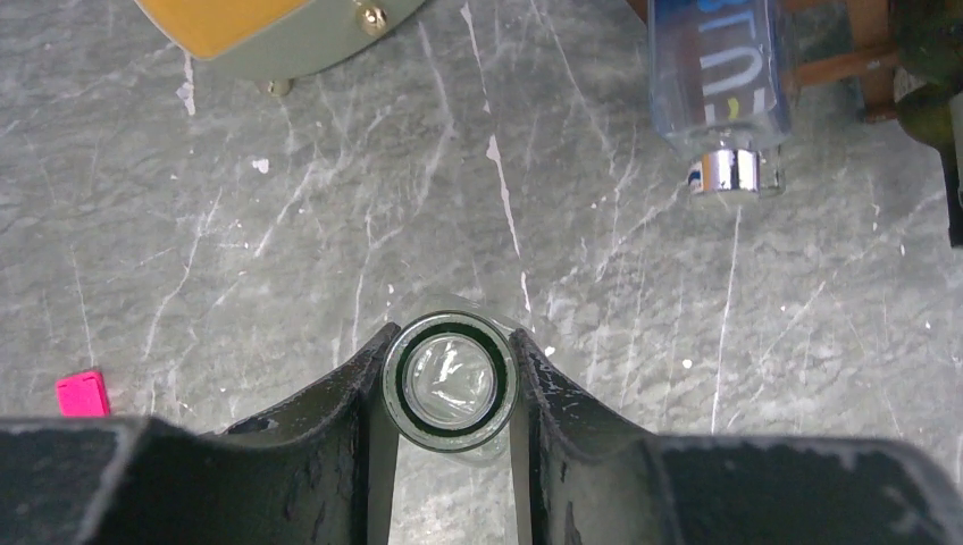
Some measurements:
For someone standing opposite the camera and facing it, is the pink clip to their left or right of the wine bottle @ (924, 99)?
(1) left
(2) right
(2)
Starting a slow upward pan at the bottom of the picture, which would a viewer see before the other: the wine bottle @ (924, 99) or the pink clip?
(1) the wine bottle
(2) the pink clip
(2)
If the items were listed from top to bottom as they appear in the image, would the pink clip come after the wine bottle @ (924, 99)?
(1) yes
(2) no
(1)
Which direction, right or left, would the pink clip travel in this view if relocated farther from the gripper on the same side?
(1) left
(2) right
(1)
